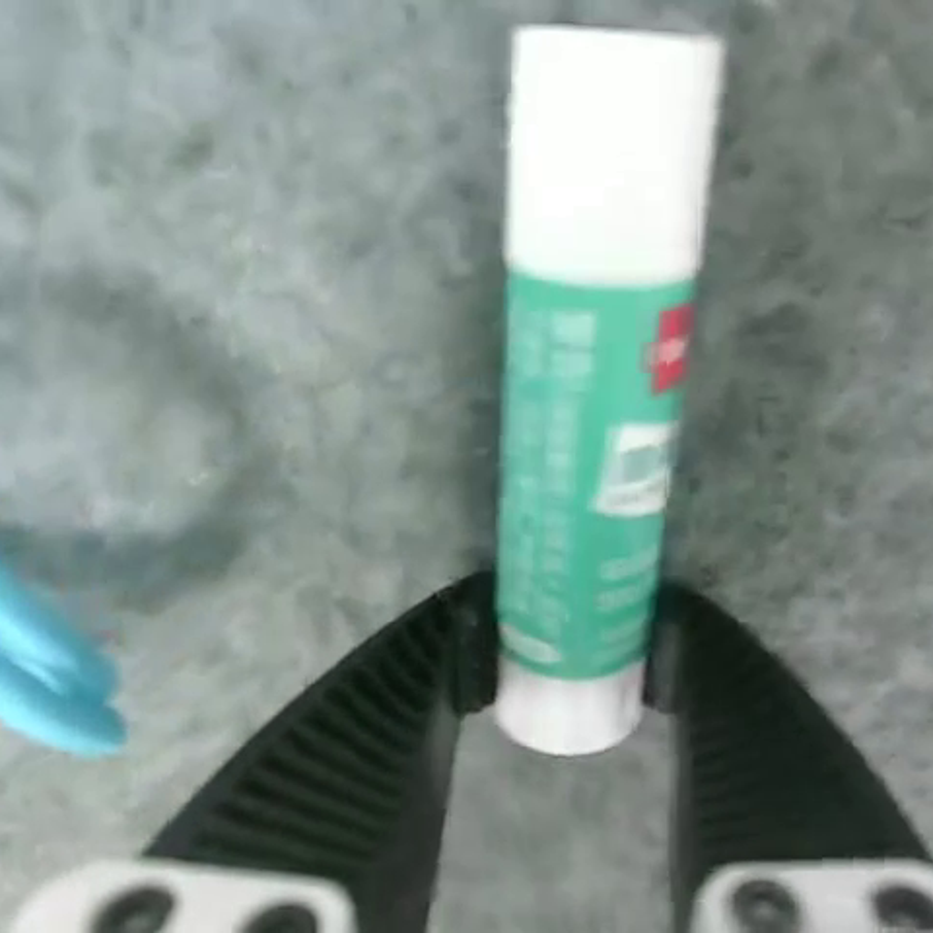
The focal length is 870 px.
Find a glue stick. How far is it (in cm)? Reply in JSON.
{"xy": [615, 105], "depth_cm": 7.9}
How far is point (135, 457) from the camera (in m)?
0.12
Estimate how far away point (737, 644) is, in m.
0.11
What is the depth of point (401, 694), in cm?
10.3
